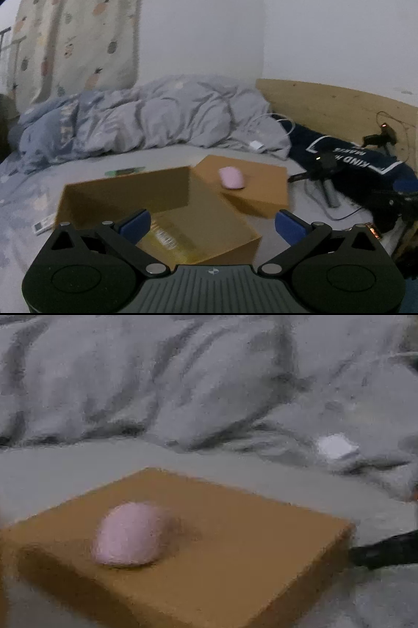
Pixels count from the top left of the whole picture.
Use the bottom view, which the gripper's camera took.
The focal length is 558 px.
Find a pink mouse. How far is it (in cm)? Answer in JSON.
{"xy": [130, 535], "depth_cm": 50.6}
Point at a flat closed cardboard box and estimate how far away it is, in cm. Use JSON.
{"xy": [187, 569], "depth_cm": 49.5}
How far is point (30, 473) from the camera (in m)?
0.84
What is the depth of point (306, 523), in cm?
57.8
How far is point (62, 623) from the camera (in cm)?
49.7
